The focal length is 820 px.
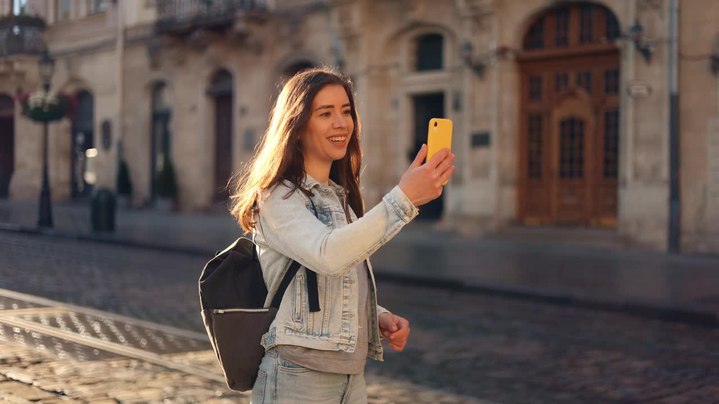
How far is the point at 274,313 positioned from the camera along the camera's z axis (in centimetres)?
223

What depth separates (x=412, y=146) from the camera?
1956 cm

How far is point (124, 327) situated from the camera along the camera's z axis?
688 centimetres

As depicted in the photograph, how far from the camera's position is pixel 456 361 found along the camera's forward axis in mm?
5922

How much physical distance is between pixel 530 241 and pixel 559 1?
478 centimetres

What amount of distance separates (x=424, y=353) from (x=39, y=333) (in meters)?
3.02

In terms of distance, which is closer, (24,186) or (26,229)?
(26,229)

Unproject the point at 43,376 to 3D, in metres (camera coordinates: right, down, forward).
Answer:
(-1.95, 1.08, 5.03)

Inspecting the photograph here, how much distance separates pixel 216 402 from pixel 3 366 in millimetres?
1592

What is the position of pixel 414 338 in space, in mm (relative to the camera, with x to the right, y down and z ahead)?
(461, 1135, 6805)

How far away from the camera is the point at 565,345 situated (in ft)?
21.6

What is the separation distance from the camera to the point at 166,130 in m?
25.9

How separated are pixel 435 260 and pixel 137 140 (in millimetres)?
16317

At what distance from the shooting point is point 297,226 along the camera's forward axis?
2.13 meters

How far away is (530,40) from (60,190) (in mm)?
18729

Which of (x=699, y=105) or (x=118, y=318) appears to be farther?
(x=699, y=105)

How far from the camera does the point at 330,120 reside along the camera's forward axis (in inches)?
89.8

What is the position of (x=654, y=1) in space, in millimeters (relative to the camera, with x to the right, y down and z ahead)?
(5276, -3579, 14594)

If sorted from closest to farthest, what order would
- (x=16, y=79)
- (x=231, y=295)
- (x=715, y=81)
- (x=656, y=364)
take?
1. (x=231, y=295)
2. (x=656, y=364)
3. (x=715, y=81)
4. (x=16, y=79)

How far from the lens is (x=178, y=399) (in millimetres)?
4672

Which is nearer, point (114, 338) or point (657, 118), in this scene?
point (114, 338)

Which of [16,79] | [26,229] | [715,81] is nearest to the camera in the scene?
[715,81]

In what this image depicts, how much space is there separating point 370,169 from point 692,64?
789 centimetres
